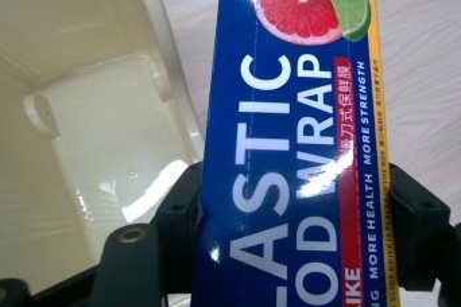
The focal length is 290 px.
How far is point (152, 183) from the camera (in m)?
0.344
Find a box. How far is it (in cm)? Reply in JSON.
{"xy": [293, 155], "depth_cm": 8.5}
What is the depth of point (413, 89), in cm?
42.3
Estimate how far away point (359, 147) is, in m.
0.086
